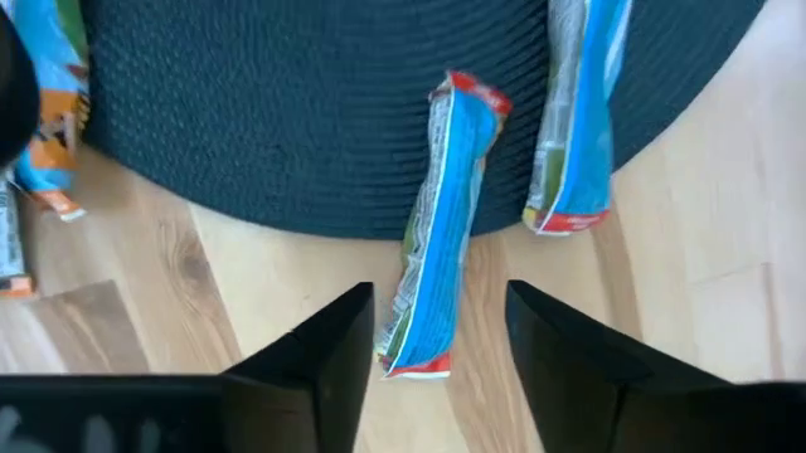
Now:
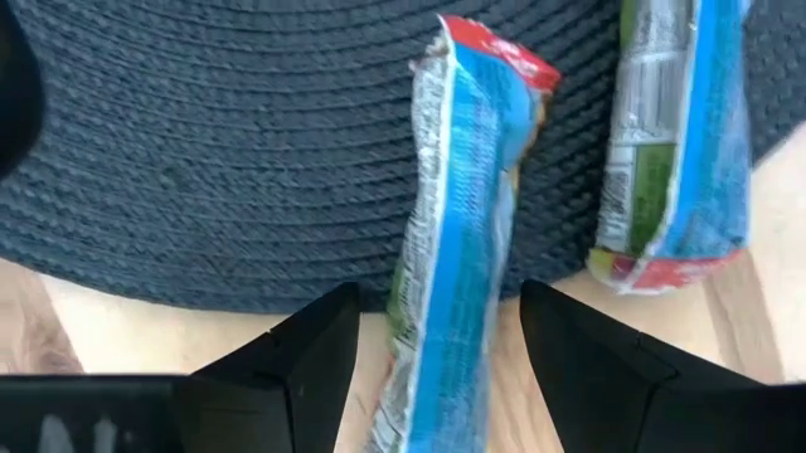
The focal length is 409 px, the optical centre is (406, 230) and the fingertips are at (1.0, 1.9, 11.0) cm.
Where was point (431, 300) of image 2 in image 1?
[434, 226]
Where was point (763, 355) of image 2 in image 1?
[622, 269]
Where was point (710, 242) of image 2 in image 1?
[588, 206]
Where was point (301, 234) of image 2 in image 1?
[355, 189]
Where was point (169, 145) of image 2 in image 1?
[277, 130]
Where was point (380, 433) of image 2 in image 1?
[398, 304]
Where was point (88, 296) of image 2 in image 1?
[218, 218]
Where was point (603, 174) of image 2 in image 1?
[532, 164]
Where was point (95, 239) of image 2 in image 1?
[227, 185]
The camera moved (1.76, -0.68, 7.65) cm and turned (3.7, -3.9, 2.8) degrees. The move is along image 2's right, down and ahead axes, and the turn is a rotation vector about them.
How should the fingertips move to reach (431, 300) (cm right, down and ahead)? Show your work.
Same point in image 1: (434, 226)
Lens distortion: small
With the camera's turn undone = (434, 226) rotated by (-3.7, 3.9, -2.8) degrees = (463, 250)
Parallax in y = 250 − 300 = -50 px
Pixels from centre = 250 − 230 = 20 px
Depth = (focal length × move down − pixels from centre × move ahead) ÷ parallax = (409 × (-0.68) − 20 × 7.65) ÷ (-50) = (-278.12 − 153) ÷ (-50) = -431.12 ÷ (-50) = 8.6 cm
Right of the camera = (x − centre x) × depth ÷ focal length = (431 − 406) × 8.6 ÷ 409 = 0.5 cm
Down from the camera = (y − centre y) × depth ÷ focal length = (300 − 230) × 8.6 ÷ 409 = 1.5 cm
Offset = (right, down, depth) − fingertips = (0.5, 1.5, 8.6) − (1.0, 1.9, 11.0) = (-0.5, -0.4, -2.4) cm
Between the fingers? maybe
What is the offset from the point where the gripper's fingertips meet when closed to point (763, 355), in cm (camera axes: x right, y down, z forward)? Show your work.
Same point in image 1: (622, 269)
Lens distortion: small
With the camera's turn undone = (622, 269) rotated by (-3.7, 3.9, -2.8) degrees = (663, 286)
Parallax in x = 663 − 763 = -100 px
Pixels from centre = 663 − 406 = 257 px
Depth = (focal length × move right − pixels from centre × move ahead) ÷ parallax = (409 × 1.76 − 257 × 7.65) ÷ (-100) = (719.84 − 1966.05) ÷ (-100) = -1246.21 ÷ (-100) = 12.5 cm
Right of the camera ≈ 11.1 cm
Down from the camera ≈ 3.9 cm
Offset = (right, down, depth) − fingertips = (11.1, 3.9, 12.5) − (1.0, 1.9, 11.0) = (10.1, 2.0, 1.5) cm
Between the fingers? no
